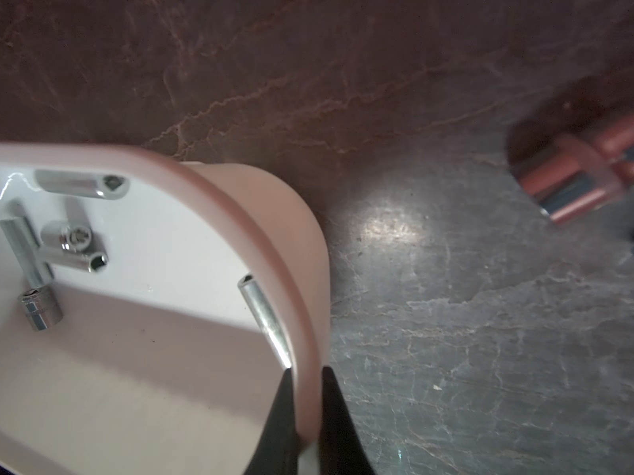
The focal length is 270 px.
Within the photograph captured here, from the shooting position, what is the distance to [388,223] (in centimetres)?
12.3

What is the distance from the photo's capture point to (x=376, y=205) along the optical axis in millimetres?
120

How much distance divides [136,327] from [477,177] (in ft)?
0.709

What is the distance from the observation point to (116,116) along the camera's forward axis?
0.409 ft

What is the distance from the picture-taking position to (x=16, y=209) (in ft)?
0.512

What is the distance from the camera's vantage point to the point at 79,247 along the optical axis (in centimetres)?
15.2

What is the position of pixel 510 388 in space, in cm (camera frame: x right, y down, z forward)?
(11.4, 8.3, 16.3)

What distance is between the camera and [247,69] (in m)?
0.101

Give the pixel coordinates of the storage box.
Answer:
[219, 193]

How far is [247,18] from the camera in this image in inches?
3.63

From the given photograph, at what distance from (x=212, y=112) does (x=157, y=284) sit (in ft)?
0.357

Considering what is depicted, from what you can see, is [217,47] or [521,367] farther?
[521,367]

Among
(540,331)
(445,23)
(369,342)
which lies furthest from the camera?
(369,342)

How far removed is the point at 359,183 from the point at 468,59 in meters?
0.052

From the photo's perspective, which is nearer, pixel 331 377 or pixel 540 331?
pixel 331 377

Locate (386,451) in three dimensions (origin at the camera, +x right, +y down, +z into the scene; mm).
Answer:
(63, 182, 248)

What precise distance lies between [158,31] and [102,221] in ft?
0.333

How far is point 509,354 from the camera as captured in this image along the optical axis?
0.149 meters
